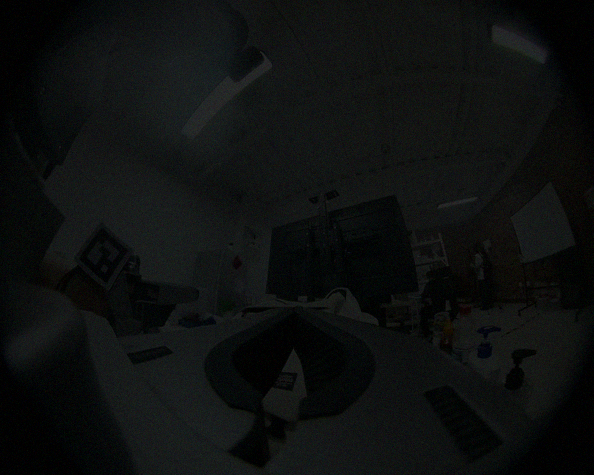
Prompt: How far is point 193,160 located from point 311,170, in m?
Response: 2.17 m

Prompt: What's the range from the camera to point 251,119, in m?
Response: 1.53 m

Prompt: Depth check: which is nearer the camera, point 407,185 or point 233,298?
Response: point 233,298

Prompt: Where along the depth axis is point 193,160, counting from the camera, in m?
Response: 2.01 m

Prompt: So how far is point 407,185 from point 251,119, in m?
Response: 3.41 m

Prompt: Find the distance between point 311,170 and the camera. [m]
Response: 2.46 m

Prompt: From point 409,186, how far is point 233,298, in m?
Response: 4.17 m

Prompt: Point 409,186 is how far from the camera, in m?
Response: 2.67 m

